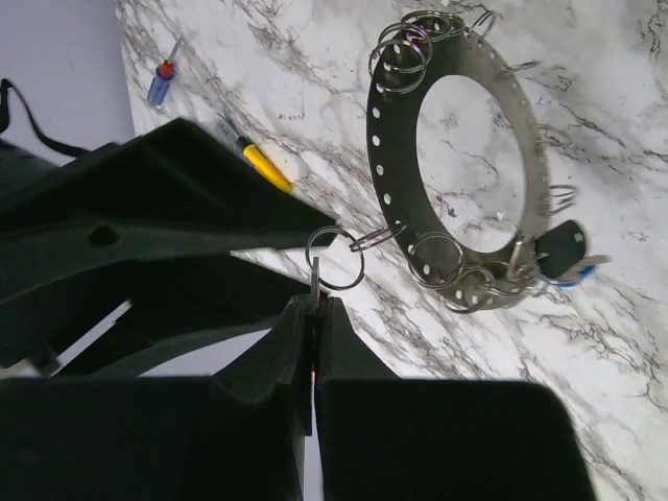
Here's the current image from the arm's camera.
Judge whether the spot at <290, 181> lies more than 1000 mm away from the camera. Reply YES or NO. NO
Quick one: depth of the spot at <136, 194>, in mm? 151
How far back from the spot at <486, 311> is the spot at <222, 62> along the optical axis, in mm? 92
